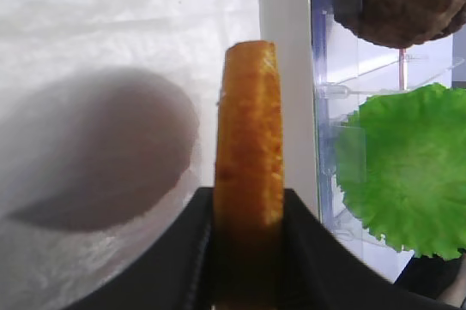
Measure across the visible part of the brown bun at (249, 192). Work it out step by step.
Physical size ≈ 1.6 cm
Opposite edges: (214, 192), (282, 192)
Apparent size = 282 - 214 = 68 px
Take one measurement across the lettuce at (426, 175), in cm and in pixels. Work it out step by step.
Physical size ≈ 11.3 cm
Opposite edges: (426, 86), (426, 254)
Apparent size = 254 - 86 = 168 px
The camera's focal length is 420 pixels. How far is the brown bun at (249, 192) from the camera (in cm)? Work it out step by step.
Depth = focal length * physical size / apparent size = 420 * 1.6 / 68 = 9.9 cm
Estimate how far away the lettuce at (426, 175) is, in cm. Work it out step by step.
Depth = focal length * physical size / apparent size = 420 * 11.3 / 168 = 28.2 cm
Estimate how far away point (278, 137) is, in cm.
10.6
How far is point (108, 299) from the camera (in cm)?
6.5
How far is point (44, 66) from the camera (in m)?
0.139
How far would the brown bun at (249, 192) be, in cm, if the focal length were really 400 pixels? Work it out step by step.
Depth = focal length * physical size / apparent size = 400 * 1.6 / 68 = 9.4 cm
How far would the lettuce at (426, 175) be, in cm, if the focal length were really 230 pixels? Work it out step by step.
Depth = focal length * physical size / apparent size = 230 * 11.3 / 168 = 15.5 cm
